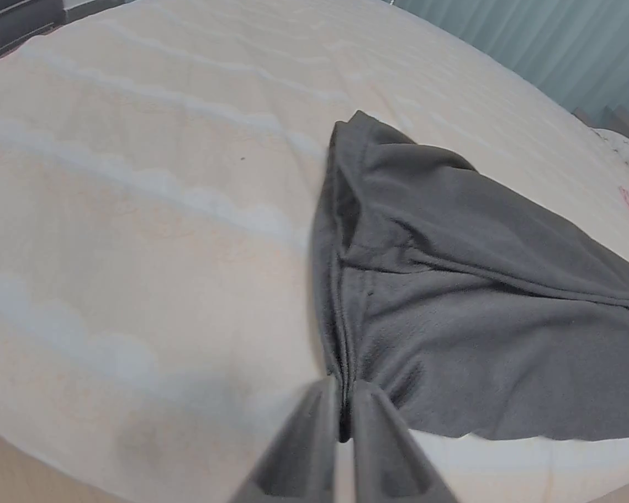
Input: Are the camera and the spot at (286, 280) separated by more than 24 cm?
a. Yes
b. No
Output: b
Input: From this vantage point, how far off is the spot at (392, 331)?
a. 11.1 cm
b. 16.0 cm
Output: a
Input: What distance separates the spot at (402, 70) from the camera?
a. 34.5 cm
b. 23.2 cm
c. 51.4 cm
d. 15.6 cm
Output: a
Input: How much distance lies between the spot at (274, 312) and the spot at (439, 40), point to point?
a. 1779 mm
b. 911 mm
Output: b
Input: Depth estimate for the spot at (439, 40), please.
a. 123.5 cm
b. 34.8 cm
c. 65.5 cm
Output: c
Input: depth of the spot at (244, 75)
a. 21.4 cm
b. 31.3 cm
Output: a
